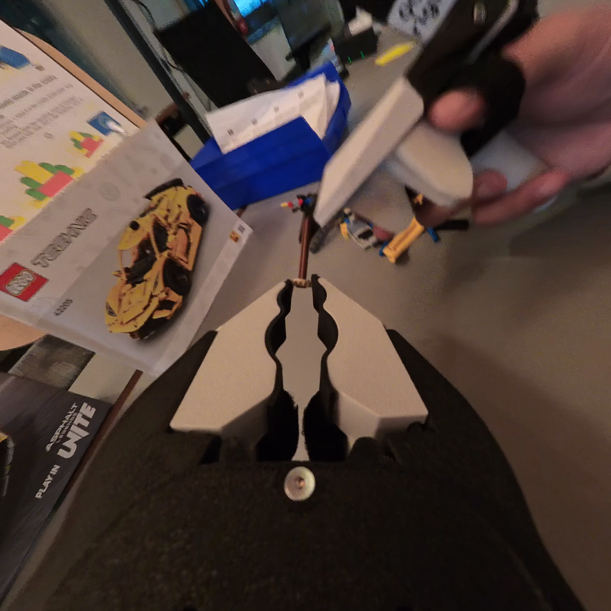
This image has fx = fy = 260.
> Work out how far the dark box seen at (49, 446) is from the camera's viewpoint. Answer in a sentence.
The estimated depth of the dark box seen at (49, 446) from the camera is 0.28 metres.
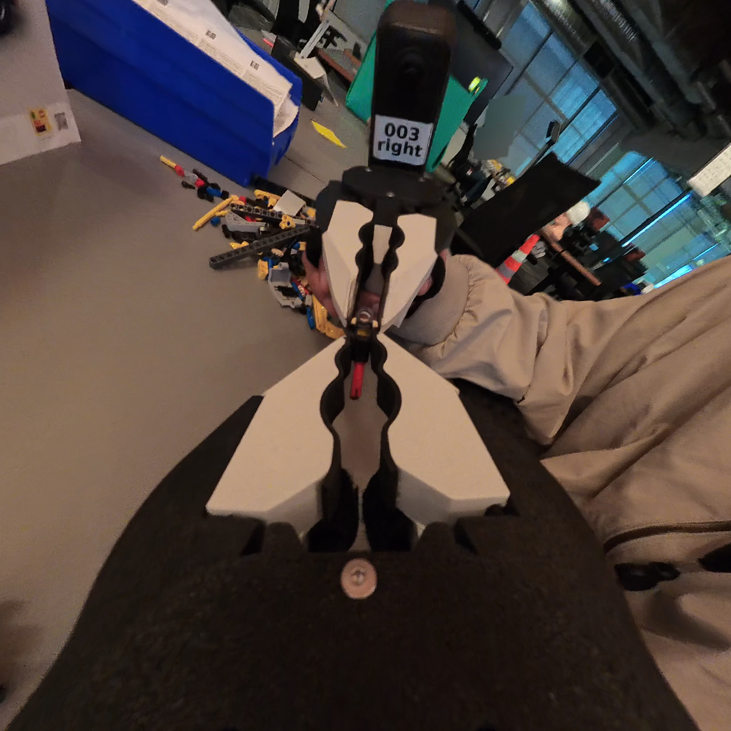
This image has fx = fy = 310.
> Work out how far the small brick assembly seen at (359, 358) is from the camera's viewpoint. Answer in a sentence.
The estimated depth of the small brick assembly seen at (359, 358) from the camera is 0.14 metres.
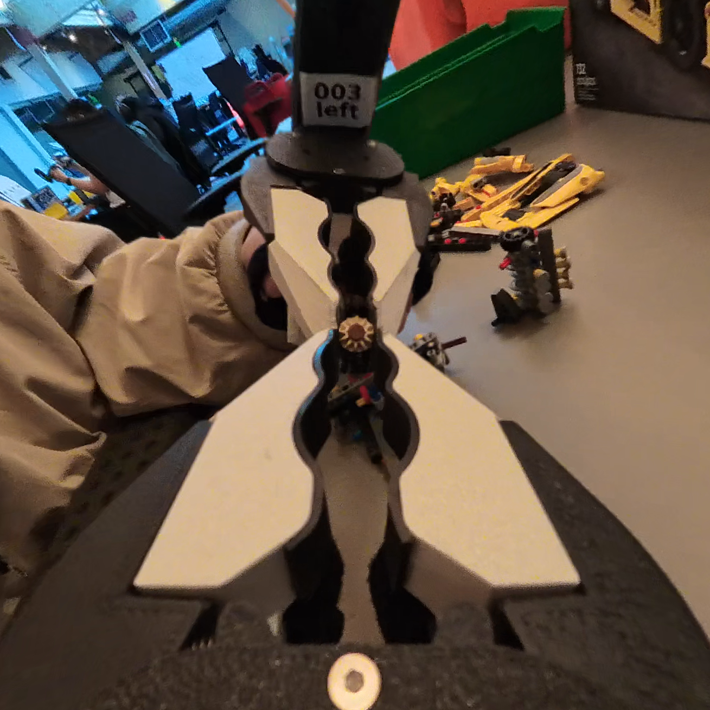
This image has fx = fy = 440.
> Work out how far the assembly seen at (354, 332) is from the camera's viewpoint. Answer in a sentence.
The estimated depth of the assembly seen at (354, 332) from the camera is 0.15 metres.
